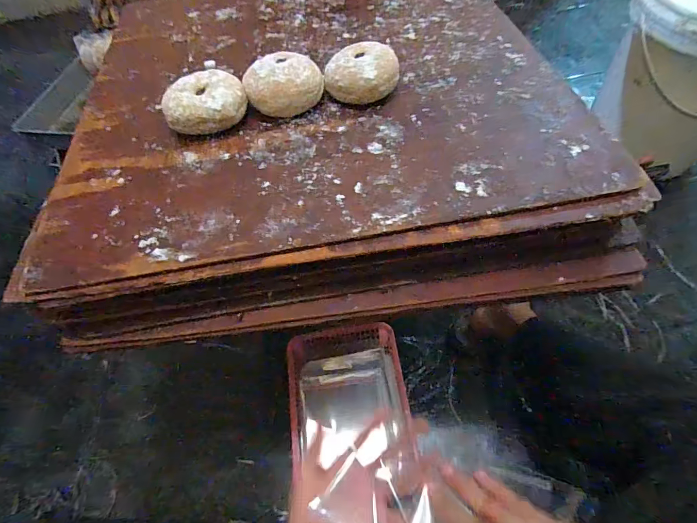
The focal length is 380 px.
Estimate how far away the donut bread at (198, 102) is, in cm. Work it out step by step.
Opposite edges: (160, 102), (248, 102)
Real size ≈ 9.7 cm
Apparent size = 248 − 160 = 88 px
Distance = focal length × real size ÷ apparent size = 380 × 9.7 ÷ 88 = 41.9 cm
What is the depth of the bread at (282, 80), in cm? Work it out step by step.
Opposite edges: (242, 83), (324, 83)
Real size ≈ 9.3 cm
Apparent size = 324 − 242 = 82 px
Distance = focal length × real size ÷ apparent size = 380 × 9.3 ÷ 82 = 43.1 cm
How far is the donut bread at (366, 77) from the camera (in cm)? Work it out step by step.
Opposite edges: (323, 73), (399, 73)
Real size ≈ 8.8 cm
Apparent size = 399 − 323 = 76 px
Distance = focal length × real size ÷ apparent size = 380 × 8.8 ÷ 76 = 44.0 cm
